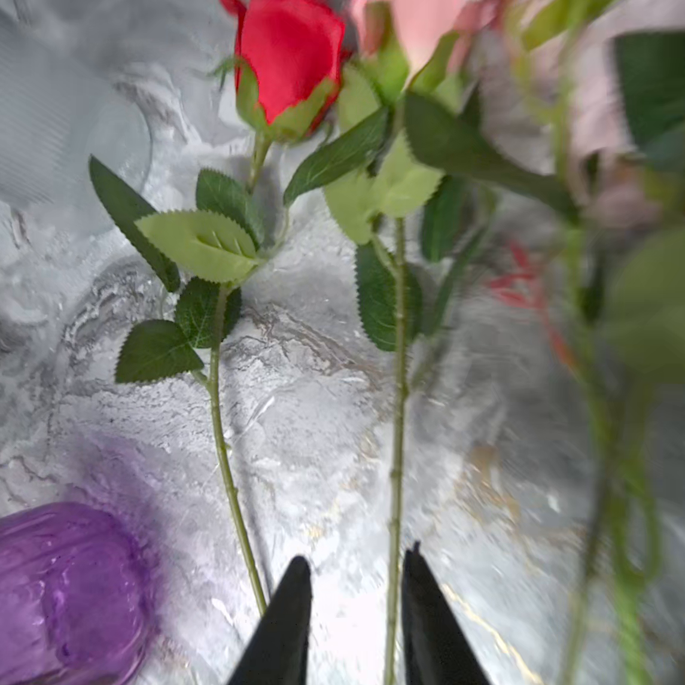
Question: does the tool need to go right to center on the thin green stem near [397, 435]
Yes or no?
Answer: yes

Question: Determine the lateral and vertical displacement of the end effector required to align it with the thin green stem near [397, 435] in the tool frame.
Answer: 0.8 inches right, then 0.9 inches down

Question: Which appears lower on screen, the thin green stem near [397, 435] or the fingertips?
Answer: the fingertips

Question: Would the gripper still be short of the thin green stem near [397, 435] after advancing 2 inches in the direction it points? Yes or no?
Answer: yes

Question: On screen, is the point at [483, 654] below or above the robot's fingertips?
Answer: below

